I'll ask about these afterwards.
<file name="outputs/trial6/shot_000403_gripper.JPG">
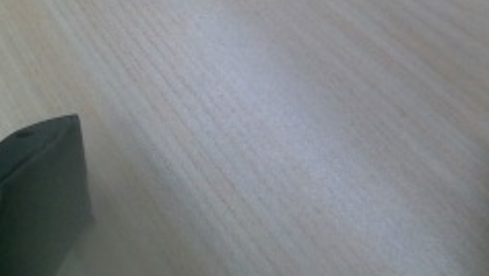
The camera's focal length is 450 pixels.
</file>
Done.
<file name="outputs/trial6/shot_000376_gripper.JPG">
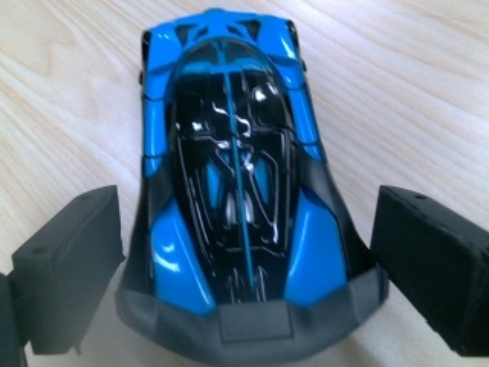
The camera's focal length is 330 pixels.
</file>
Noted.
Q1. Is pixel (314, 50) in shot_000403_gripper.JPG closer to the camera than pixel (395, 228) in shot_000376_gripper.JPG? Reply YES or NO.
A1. NO

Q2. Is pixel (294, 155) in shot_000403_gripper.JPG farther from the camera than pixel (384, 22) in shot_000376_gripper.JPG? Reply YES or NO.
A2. NO

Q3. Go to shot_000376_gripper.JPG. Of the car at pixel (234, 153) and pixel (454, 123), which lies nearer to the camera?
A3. the car at pixel (234, 153)

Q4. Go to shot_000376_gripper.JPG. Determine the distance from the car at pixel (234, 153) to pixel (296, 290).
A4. ~4.3 centimeters

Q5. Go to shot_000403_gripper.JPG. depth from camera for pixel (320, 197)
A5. ~9.9 centimeters

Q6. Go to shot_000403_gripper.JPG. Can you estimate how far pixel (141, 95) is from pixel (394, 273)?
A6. ~7.0 centimeters

